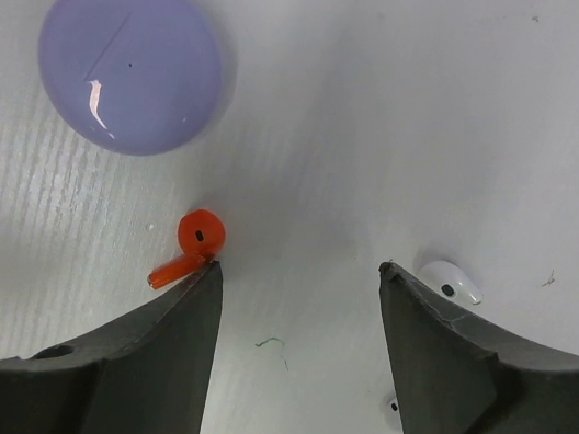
is the camera less than 2 inches away from point x=121, y=135
A) Yes
B) No
Answer: B) No
Which of the two, point x=274, y=175 or point x=480, y=286, is further from the camera?
A) point x=274, y=175
B) point x=480, y=286
Answer: B) point x=480, y=286
Give me the depth of point x=20, y=340.
A) 5.8 inches
B) 3.8 inches
C) 8.7 inches
Answer: A) 5.8 inches
Guess how far point x=386, y=362 is from the lens.
A) 3.6 inches
B) 6.9 inches
Answer: B) 6.9 inches
Give me the range from the camera to point x=213, y=70.
A) 4.8 inches
B) 2.7 inches
C) 1.5 inches
Answer: A) 4.8 inches
Depth reading at point x=173, y=42?
A) 10.5 inches
B) 7.0 inches
C) 4.6 inches
Answer: C) 4.6 inches
